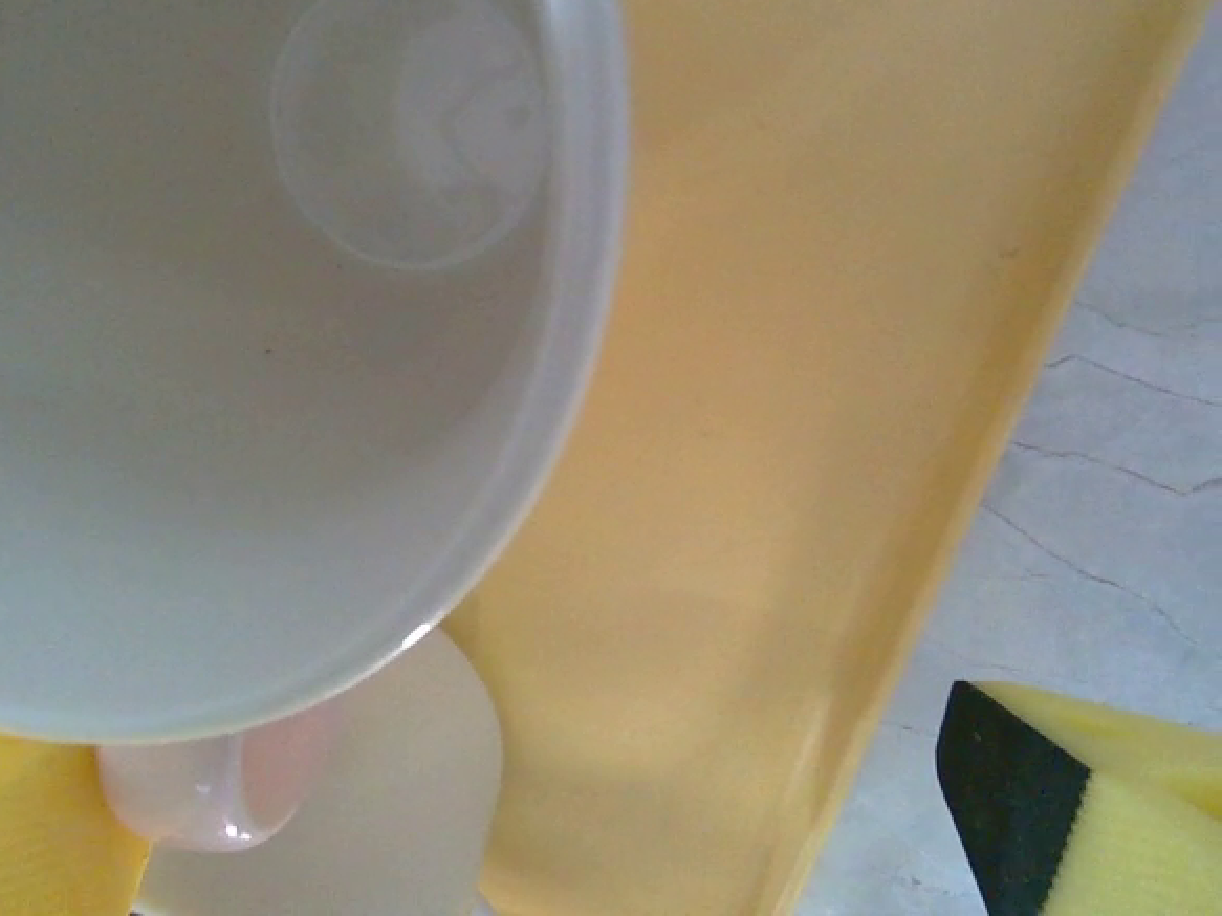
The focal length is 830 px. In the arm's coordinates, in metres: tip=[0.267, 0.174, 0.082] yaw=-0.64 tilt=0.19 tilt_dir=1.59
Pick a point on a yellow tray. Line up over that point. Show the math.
Yellow tray: pixel (893, 107)
Spot straight below the gripper: (594, 492)
Error right in the picture ~ 0.046 m
Error up in the picture ~ 0.068 m
Picture right, in the arm's axes = (cos(yaw), sin(yaw)) = (cos(-0.64), sin(-0.64)) = (0.802, -0.597)
Picture up, in the arm's axes = (-sin(yaw), cos(yaw)) = (0.597, 0.802)
Move = error right * picture right + error up * picture up = 0.046 * (0.802, -0.597) + 0.068 * (0.597, 0.802) = (0.077, 0.027) m
New position = tip + move = (0.267, 0.174) + (0.077, 0.027) = (0.344, 0.201) m
Distance to move = sqrt(0.077**2 + 0.027**2) = 0.082 m
Lined up to begin with (within 0.02 m)? 0.082 >= 0.02, so no
